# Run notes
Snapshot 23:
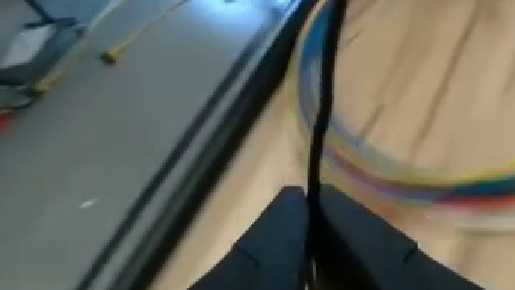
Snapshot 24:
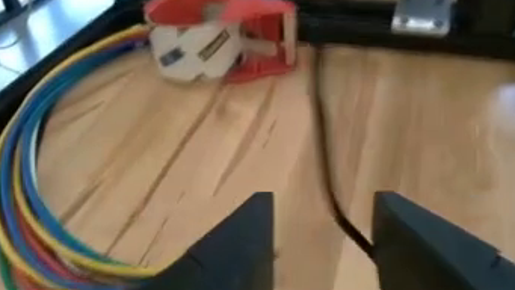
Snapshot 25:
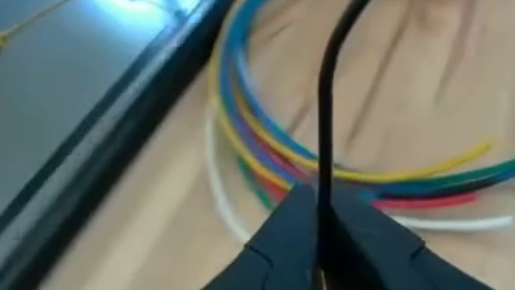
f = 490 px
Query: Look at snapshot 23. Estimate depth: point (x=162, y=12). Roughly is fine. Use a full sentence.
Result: Seen from the camera, point (x=162, y=12) lies at a depth of 2.9 m.
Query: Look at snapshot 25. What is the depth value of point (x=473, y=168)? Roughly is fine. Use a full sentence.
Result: In camera coordinates, point (x=473, y=168) has a depth of 0.3 m.
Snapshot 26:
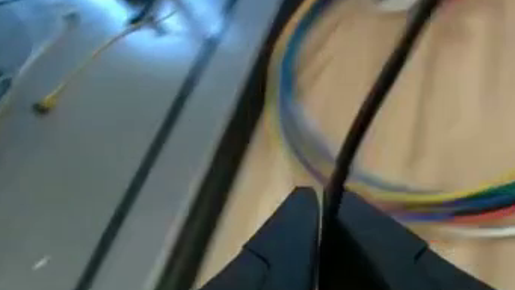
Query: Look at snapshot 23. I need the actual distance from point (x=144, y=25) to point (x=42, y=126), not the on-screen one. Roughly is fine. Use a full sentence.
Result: The 3D distance between point (x=144, y=25) and point (x=42, y=126) comes to 0.8 m.
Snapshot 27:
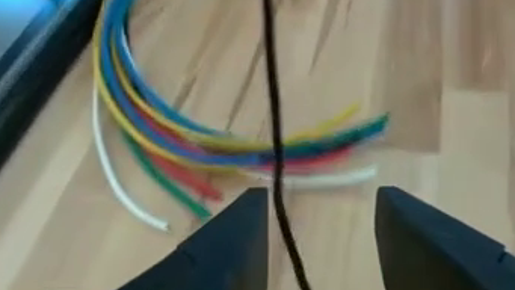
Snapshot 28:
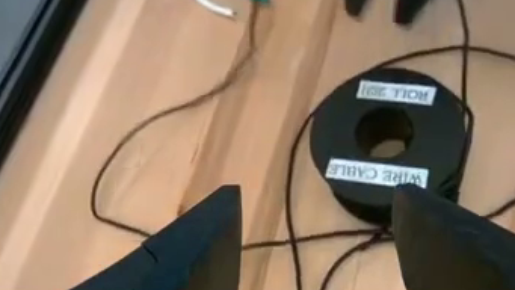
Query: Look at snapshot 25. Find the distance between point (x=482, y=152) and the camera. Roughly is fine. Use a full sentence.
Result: In camera coordinates, point (x=482, y=152) has a depth of 0.3 m.
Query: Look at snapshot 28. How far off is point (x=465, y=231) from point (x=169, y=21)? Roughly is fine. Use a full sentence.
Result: The actual distance between point (x=169, y=21) and point (x=465, y=231) is close to 0.3 m.
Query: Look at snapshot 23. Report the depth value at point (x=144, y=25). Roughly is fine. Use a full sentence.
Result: The z-distance from the camera to point (x=144, y=25) is 2.9 m.
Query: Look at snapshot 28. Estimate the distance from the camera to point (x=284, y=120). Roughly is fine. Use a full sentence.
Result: Point (x=284, y=120) sits 0.3 m from the camera.
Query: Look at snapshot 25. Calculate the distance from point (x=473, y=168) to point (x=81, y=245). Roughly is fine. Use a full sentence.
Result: The actual distance between point (x=473, y=168) and point (x=81, y=245) is close to 0.2 m.
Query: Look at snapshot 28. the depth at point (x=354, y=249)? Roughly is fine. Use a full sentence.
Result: The picture puts point (x=354, y=249) at a depth of 0.2 m.
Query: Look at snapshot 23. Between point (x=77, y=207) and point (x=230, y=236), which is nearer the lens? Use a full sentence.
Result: Measured from the camera, the closer of point (x=230, y=236) and point (x=77, y=207) is point (x=230, y=236).
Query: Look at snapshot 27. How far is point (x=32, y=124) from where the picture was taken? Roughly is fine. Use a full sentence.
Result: Point (x=32, y=124) is at a depth of 0.3 m.
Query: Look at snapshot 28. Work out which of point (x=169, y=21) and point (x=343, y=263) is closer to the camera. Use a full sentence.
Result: Between point (x=169, y=21) and point (x=343, y=263), the one more in the foreground is point (x=343, y=263).
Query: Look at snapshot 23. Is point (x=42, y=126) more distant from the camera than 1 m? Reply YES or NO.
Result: YES
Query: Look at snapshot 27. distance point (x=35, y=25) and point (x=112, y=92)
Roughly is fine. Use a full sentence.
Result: The 3D distance between point (x=35, y=25) and point (x=112, y=92) comes to 1.8 m.
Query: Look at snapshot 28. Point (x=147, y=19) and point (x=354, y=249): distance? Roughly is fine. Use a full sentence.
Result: Measured point to point, point (x=147, y=19) and point (x=354, y=249) are 0.2 m apart.
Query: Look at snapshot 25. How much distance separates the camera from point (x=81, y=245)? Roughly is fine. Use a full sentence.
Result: Seen from the camera, point (x=81, y=245) lies at a depth of 0.3 m.
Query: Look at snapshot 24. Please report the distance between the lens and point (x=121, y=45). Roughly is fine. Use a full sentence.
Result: In camera coordinates, point (x=121, y=45) has a depth of 0.5 m.
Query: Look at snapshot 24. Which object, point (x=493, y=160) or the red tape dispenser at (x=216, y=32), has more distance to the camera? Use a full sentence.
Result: Checking point (x=493, y=160) against the red tape dispenser at (x=216, y=32), the farther from the camera turns out to be the red tape dispenser at (x=216, y=32).
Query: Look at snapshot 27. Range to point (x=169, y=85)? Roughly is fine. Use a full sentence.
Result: Relative to the camera, point (x=169, y=85) sits at a depth of 0.3 m.
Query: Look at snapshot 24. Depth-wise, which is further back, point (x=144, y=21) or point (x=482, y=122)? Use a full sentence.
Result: Of point (x=144, y=21) and point (x=482, y=122), the more distant from the viewpoint is point (x=144, y=21).
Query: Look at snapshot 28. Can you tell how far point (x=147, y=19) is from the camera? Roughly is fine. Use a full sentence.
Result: Point (x=147, y=19) has a depth from the camera of 0.3 m.
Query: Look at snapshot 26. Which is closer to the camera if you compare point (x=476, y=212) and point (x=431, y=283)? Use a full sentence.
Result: When point (x=476, y=212) and point (x=431, y=283) are compared by distance to the camera, the closer is point (x=431, y=283).
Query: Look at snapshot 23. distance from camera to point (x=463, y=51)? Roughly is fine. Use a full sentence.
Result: The camera is separated from point (x=463, y=51) by 0.4 m.
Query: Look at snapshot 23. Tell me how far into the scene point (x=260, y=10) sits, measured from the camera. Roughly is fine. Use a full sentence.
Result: The depth of point (x=260, y=10) is 2.4 m.
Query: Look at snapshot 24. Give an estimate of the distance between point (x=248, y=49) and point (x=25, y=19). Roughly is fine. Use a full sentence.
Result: Point (x=25, y=19) lies at a distance from point (x=248, y=49) of about 2.6 m.
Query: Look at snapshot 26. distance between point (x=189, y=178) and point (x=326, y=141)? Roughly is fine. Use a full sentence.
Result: The distance from point (x=189, y=178) to point (x=326, y=141) is 1.3 m.
